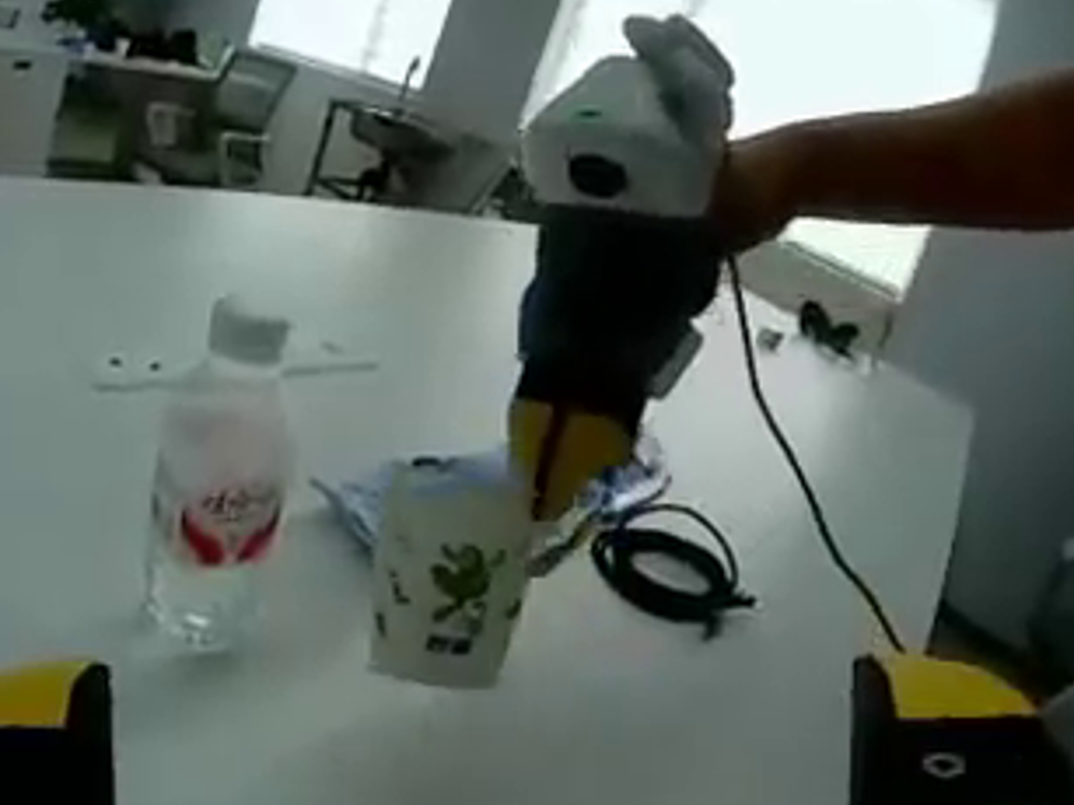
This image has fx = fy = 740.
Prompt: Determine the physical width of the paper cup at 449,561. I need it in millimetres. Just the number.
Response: 57

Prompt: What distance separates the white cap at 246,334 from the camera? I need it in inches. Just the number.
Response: 10.9

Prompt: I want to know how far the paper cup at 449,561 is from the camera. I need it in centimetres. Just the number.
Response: 26.3

